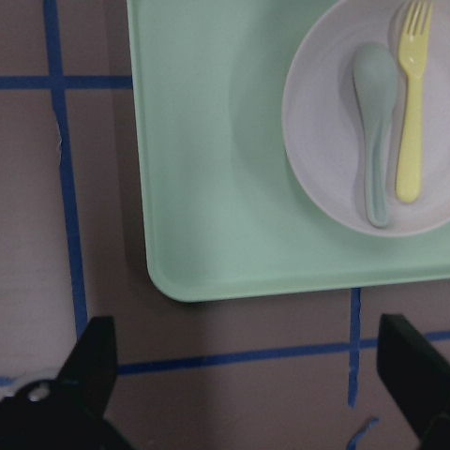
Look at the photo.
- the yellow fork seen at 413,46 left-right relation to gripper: Right.
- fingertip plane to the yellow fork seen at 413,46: 0.229 m.
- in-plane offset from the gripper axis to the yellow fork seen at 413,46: Right: 0.144 m and up: 0.138 m.
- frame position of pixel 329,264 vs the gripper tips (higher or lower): Higher.
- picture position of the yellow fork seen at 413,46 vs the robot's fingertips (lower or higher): Higher.
